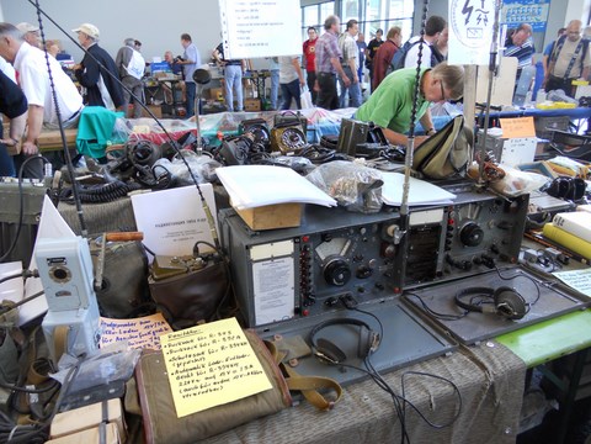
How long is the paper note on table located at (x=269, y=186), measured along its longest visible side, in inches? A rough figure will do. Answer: 12 in
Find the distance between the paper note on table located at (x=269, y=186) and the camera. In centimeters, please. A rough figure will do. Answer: 144 cm
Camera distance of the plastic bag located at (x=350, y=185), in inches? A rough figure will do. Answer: 61 in
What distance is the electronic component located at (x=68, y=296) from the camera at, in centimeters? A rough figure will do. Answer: 126 cm
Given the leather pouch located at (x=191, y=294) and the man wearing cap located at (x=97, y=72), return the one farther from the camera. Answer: The man wearing cap
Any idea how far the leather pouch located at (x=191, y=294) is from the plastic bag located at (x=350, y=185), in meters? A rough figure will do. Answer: 0.52 m
